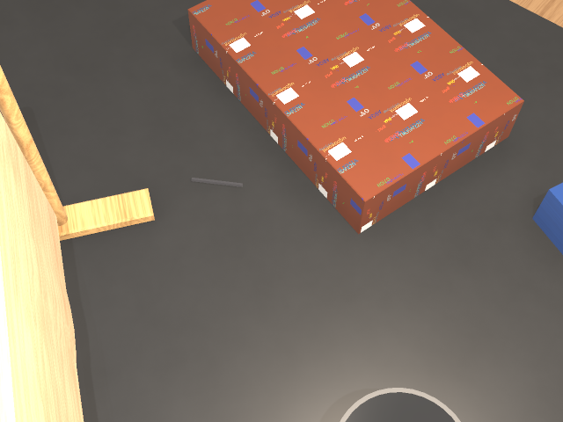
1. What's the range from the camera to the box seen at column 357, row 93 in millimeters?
about 691 mm
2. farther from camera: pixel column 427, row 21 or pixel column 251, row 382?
pixel column 427, row 21
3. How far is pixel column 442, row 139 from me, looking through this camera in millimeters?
about 665 mm
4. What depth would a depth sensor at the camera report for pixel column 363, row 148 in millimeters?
about 659 mm
